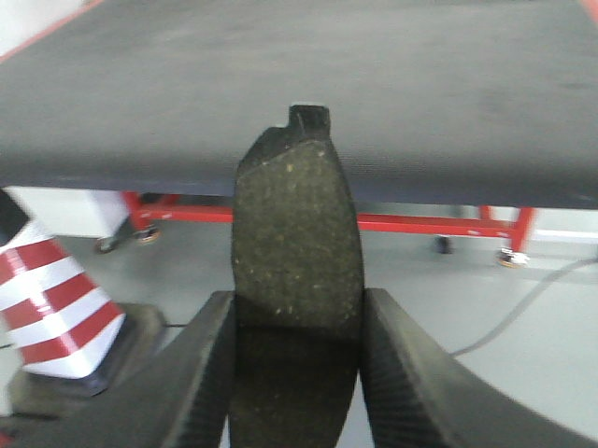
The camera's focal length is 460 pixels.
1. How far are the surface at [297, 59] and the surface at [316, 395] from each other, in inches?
roughly 30.9 in
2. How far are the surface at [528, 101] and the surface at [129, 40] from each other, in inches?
roughly 32.2 in
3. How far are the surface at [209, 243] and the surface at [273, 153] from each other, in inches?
roughly 66.5 in
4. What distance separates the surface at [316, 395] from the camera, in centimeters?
Depth: 12.1 cm.
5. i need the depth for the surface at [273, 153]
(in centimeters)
I'd say 12.2 cm.
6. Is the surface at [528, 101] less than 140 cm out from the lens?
Yes
